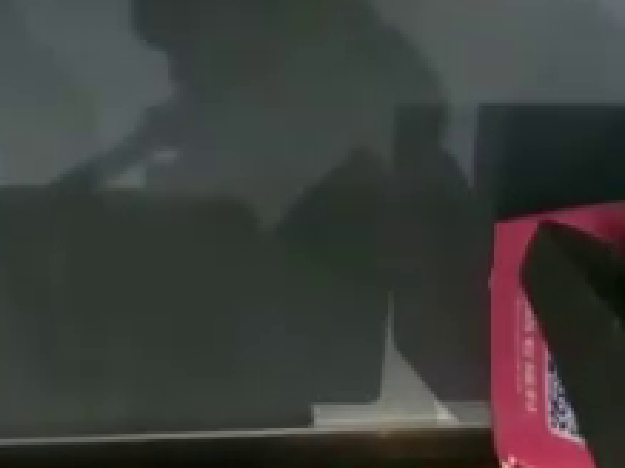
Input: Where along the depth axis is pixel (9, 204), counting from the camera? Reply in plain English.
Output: From the viewpoint of this photo, pixel (9, 204) is 15.9 centimetres away.
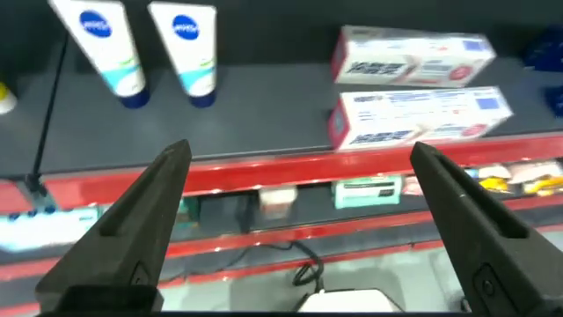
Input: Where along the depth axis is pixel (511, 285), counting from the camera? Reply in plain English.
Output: From the viewpoint of this photo, pixel (511, 285) is 7.1 centimetres away.
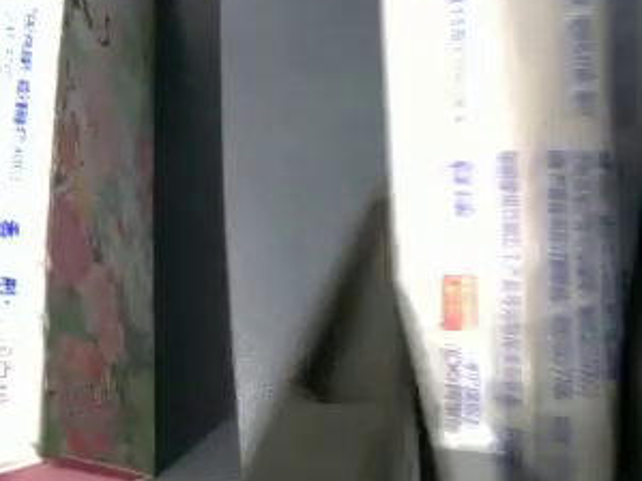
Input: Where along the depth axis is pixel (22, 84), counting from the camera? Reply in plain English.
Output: From the viewpoint of this photo, pixel (22, 84) is 14.5 centimetres away.
